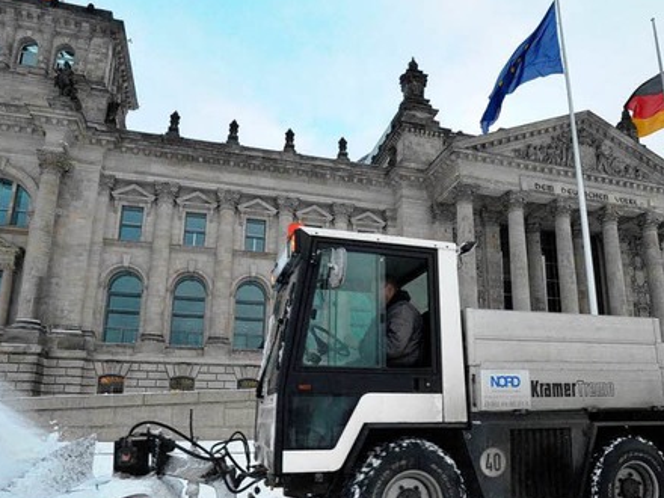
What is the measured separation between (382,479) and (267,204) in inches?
958

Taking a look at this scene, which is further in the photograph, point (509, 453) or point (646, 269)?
point (646, 269)

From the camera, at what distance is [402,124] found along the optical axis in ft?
101

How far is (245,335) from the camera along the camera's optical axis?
26105 millimetres

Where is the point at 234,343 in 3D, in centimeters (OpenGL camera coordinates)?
(-513, -497, -2574)

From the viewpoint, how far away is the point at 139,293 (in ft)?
83.0

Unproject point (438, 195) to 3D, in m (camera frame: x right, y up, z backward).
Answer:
(6.06, 3.02, -29.24)

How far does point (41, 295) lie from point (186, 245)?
7.42m

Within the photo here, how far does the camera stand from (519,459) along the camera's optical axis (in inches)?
210

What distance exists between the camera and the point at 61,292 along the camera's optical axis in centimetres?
2337

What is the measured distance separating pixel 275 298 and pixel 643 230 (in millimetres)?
32052

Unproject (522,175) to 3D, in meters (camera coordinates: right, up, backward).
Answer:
(10.73, 4.08, -29.13)

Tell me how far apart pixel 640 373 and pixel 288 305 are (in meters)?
4.34

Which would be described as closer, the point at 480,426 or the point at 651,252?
the point at 480,426

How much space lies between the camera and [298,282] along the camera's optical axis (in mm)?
4950

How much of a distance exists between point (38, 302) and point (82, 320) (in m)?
2.16

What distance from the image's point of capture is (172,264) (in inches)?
1025

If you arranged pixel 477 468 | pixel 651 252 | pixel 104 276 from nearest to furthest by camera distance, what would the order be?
pixel 477 468 < pixel 104 276 < pixel 651 252

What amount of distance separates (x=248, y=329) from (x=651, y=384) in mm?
21956

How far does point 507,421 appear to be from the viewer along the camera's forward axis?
5.34 meters

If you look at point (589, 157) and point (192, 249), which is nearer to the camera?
point (192, 249)

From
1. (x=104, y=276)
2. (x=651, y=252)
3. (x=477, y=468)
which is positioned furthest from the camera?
(x=651, y=252)

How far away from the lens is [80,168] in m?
25.2
